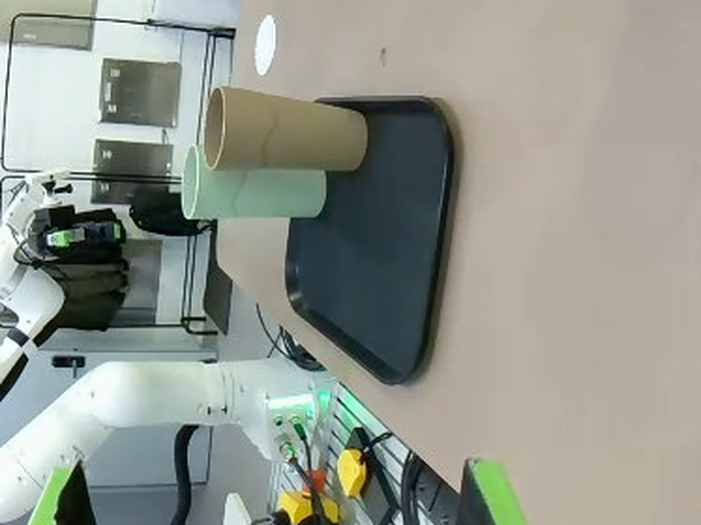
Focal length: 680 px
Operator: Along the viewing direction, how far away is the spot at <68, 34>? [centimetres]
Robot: That's 389.1 centimetres.
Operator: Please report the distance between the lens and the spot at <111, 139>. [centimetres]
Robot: Estimated at 415.7 centimetres.
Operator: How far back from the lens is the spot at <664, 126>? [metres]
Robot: Looks like 0.366 metres.
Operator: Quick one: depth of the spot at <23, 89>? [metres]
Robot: Maybe 3.858 metres.
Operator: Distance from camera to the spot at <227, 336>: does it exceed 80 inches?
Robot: Yes.
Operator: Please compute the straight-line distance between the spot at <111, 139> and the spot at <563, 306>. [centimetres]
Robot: That's roughly 415.8 centimetres.
